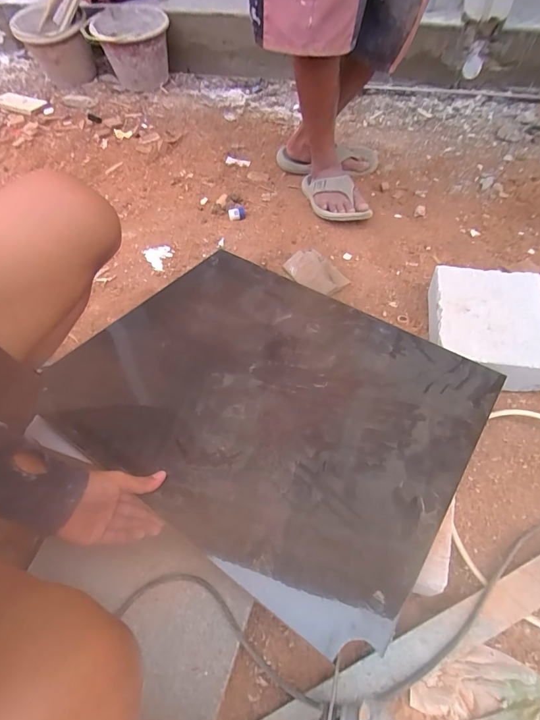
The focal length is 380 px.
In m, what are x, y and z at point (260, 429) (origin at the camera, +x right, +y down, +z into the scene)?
(-0.014, 0.099, 0.532)

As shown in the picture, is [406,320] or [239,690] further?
[406,320]

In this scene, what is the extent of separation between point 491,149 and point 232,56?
44.81 inches

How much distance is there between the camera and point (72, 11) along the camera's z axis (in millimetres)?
1615

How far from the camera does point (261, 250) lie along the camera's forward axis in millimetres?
919

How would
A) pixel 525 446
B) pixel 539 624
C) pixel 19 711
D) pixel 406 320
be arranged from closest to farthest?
pixel 19 711, pixel 539 624, pixel 525 446, pixel 406 320

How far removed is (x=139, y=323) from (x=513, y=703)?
0.740m

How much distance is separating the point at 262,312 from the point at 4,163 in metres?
1.275

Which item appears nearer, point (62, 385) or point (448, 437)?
point (448, 437)

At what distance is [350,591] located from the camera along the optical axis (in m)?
0.397

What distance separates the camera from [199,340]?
0.657m

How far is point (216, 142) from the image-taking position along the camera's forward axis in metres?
1.356

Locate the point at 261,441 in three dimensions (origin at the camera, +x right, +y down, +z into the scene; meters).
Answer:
(-0.011, 0.114, 0.518)

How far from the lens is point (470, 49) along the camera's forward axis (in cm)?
127.2

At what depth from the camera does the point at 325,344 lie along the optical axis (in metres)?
0.642

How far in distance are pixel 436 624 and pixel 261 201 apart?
103.6 centimetres

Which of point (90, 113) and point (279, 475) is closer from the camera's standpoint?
point (279, 475)

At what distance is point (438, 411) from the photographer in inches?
21.31

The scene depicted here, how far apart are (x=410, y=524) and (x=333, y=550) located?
0.325 feet

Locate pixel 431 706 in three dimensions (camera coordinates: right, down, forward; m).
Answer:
(0.180, 0.388, 0.404)

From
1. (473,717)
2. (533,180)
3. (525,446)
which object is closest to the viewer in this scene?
(473,717)

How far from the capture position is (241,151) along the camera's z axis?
1.309 metres

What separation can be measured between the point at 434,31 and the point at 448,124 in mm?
260
